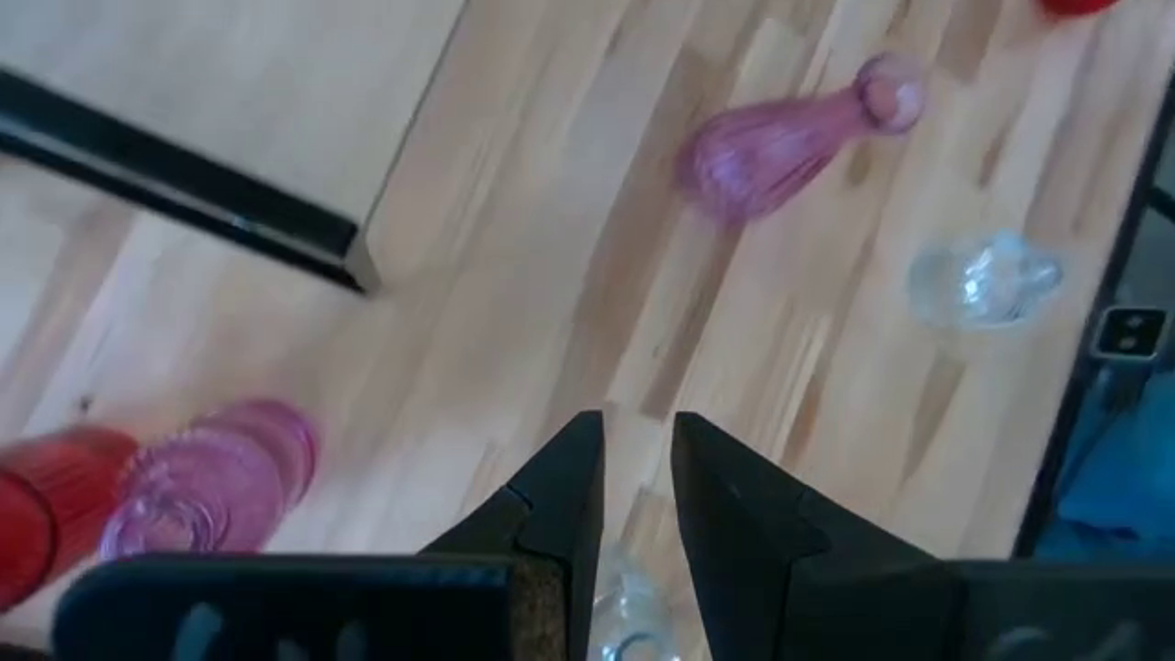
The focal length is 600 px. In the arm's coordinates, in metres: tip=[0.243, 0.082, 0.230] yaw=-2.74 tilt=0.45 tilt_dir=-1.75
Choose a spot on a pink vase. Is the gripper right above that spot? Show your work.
Pink vase: at (760, 149)
Where the gripper would land: (503, 379)
Error right in the image ≈ 0.132 m
Error up in the image ≈ 0.124 m
Image right, in the arm's axes = (cos(yaw), sin(yaw)) = (cos(-2.74), sin(-2.74)) = (-0.920, -0.391)
Image up, in the arm's axes = (-sin(yaw), cos(yaw)) = (0.391, -0.920)
Move = error right × image right + error up × image up = 0.132 × (-0.920, -0.391) + 0.124 × (0.391, -0.920) = (-0.073, -0.166) m
New position = tip + move = (0.243, 0.082) + (-0.073, -0.166) = (0.170, -0.084) m
Length of the move = √((-0.073)² + (-0.166)²) = 0.181 m
Lined up (within 0.02 m)? 0.181 ≥ 0.02, so no
